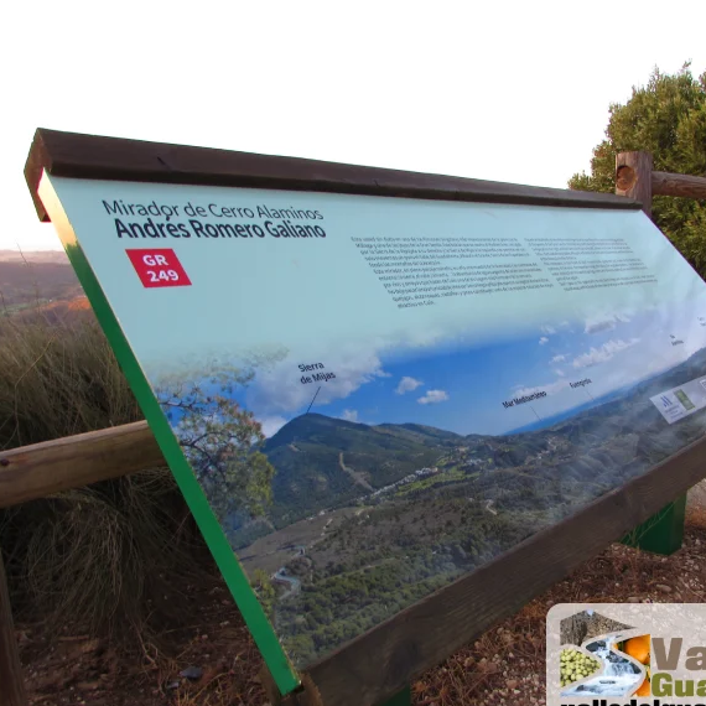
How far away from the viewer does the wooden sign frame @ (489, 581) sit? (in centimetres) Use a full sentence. In camera coordinates, the wooden sign frame @ (489, 581) has a depth of 125.7 cm.
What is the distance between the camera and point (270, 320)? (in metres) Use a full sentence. The camera is separated from point (270, 320) by 1.202 m.
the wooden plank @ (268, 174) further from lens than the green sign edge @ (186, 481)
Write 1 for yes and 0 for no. 1
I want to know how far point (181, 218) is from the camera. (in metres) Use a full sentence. The depth of point (181, 218) is 1.221 m.
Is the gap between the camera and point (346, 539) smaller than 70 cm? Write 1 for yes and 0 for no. 0
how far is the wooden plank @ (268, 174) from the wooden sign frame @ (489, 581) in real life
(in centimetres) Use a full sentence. The wooden plank @ (268, 174) lies at a distance from the wooden sign frame @ (489, 581) of about 81.4 cm.
